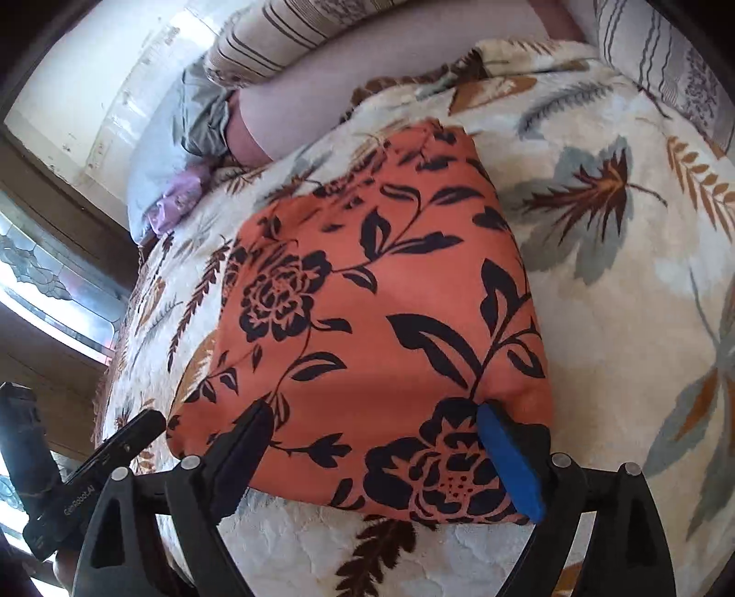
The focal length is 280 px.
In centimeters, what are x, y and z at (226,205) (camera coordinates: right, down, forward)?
(-29.3, -23.5, 47.8)

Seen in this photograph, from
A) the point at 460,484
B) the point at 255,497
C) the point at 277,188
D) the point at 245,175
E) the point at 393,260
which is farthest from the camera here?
the point at 245,175

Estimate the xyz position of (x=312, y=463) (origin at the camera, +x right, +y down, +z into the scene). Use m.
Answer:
(-0.027, 0.063, 0.115)

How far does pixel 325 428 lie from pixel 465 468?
0.064 m

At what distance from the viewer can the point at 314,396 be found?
0.131 meters

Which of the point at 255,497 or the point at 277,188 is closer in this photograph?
the point at 255,497

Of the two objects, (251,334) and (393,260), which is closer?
(393,260)

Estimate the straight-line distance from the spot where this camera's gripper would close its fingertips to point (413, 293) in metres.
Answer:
0.053

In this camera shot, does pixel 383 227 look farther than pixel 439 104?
No

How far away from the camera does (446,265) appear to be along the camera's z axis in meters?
0.124

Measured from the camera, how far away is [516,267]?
0.369 feet

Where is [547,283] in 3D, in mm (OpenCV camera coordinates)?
(104, -24, 145)

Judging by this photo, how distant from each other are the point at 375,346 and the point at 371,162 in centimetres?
16.5

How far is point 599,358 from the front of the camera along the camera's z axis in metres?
0.113

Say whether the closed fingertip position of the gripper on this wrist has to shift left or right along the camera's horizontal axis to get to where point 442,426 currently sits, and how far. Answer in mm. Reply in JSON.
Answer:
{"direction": "right", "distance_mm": 26}

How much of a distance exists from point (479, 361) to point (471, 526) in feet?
0.278

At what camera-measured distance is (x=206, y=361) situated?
10.95 inches

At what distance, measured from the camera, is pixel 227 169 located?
52.1cm

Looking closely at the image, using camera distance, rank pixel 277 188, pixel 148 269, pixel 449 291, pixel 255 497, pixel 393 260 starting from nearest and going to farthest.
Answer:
1. pixel 449 291
2. pixel 393 260
3. pixel 255 497
4. pixel 277 188
5. pixel 148 269

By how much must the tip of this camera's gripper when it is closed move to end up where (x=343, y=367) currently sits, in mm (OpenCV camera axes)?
(-15, -16, 1)

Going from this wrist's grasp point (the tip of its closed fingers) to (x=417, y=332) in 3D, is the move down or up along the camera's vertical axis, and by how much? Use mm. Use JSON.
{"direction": "up", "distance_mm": 33}

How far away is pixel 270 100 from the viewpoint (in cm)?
39.4

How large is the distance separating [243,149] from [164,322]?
394 millimetres

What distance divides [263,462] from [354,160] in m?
0.333

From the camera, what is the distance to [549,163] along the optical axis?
17.7 cm

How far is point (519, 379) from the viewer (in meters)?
0.094

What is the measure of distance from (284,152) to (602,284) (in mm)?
572
